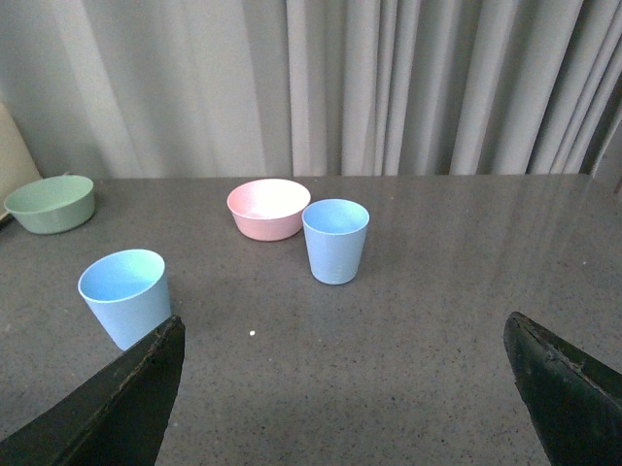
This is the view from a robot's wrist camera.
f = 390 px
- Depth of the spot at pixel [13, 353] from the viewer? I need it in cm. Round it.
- Maybe 38 centimeters.
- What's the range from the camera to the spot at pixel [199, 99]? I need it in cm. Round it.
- I'd estimate 66 centimeters.
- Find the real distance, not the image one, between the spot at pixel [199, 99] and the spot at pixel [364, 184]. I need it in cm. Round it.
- Looks like 32 centimeters.
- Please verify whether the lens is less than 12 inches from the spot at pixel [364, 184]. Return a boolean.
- False
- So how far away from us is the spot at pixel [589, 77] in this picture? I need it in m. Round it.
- About 0.60 meters.
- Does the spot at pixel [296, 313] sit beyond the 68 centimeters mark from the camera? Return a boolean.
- False
